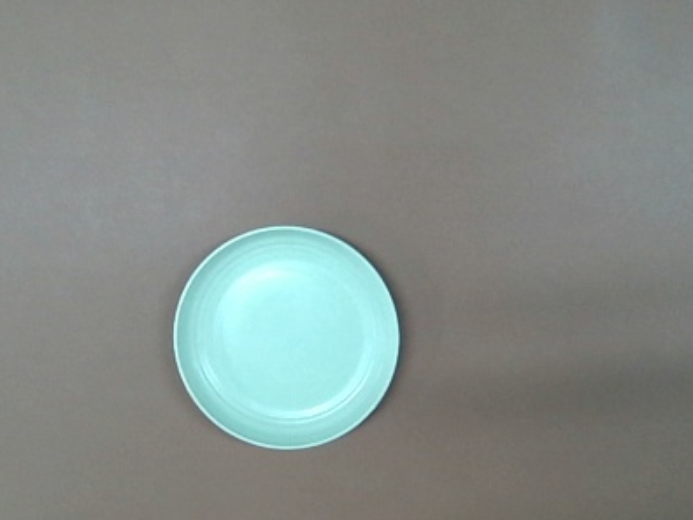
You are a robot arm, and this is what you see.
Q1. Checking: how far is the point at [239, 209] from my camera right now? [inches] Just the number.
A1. 24.2

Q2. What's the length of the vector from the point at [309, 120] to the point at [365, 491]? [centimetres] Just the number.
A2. 34.4

